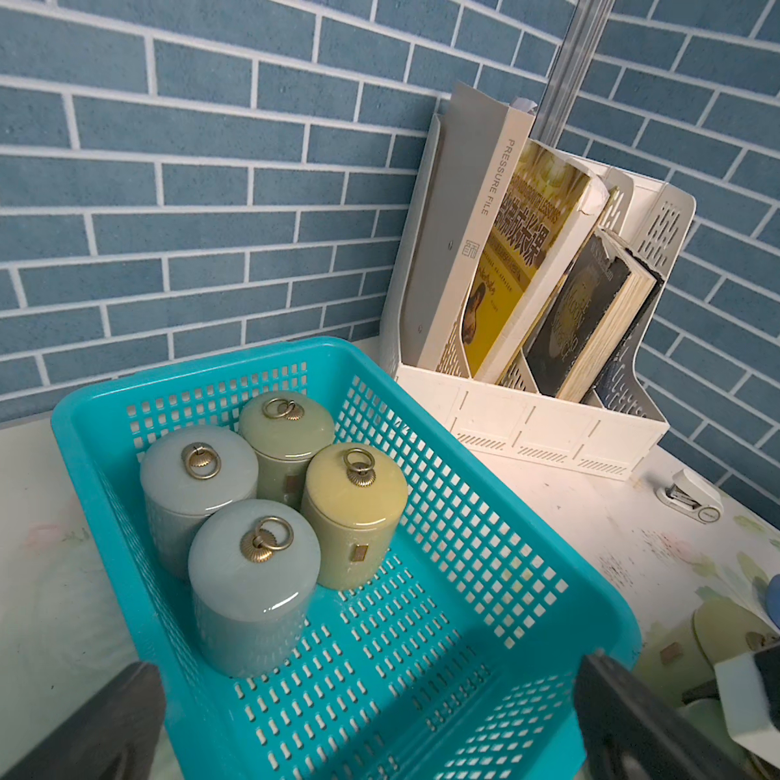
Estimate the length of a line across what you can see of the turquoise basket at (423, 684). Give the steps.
Physical size ~ 26.2 cm
Opposite edges: (139, 654), (527, 507)
Size in the image = sqrt((527 - 139)**2 + (654 - 507)**2) = 415 px
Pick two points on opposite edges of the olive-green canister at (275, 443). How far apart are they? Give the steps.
Physical size ~ 6.3 cm
Opposite edges: (239, 425), (309, 460)
Size in the image = sqrt((309 - 239)**2 + (460 - 425)**2) = 78 px
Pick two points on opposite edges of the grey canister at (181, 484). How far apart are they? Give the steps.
Physical size ~ 6.4 cm
Opposite edges: (145, 455), (214, 511)
Size in the image = sqrt((214 - 145)**2 + (511 - 455)**2) = 89 px
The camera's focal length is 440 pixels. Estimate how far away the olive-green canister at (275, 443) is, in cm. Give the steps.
Depth = focal length * physical size / size in the image = 440 * 6.3 / 78 = 35.5 cm
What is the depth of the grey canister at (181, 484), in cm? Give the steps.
Depth = focal length * physical size / size in the image = 440 * 6.4 / 89 = 31.6 cm
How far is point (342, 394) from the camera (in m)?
0.439
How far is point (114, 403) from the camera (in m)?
0.326
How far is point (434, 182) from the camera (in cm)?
49.3
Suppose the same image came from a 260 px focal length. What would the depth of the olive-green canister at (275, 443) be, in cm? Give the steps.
Depth = focal length * physical size / size in the image = 260 * 6.3 / 78 = 21.0 cm
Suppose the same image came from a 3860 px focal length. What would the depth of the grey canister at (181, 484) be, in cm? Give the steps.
Depth = focal length * physical size / size in the image = 3860 * 6.4 / 89 = 277.6 cm
